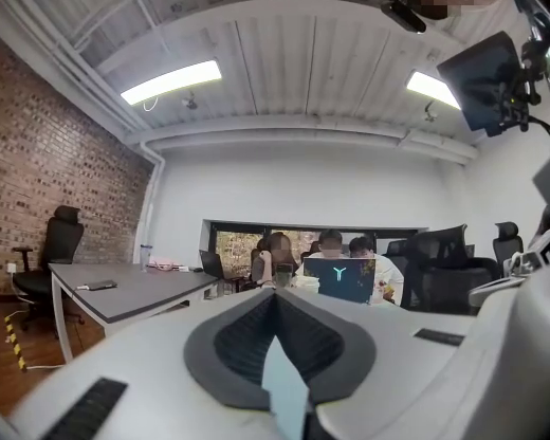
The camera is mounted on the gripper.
How far from point [287, 154] is point [288, 257]?
1. 4.9 feet
2. 2.1 feet
3. 3.2 feet
-> 1
how far past point [209, 285] is point [238, 109], depth-wise
1. 2.8 feet
2. 5.4 feet
-> 1
Point [288, 257] or point [287, 154], which one's closer?
1. point [288, 257]
2. point [287, 154]
-> 1
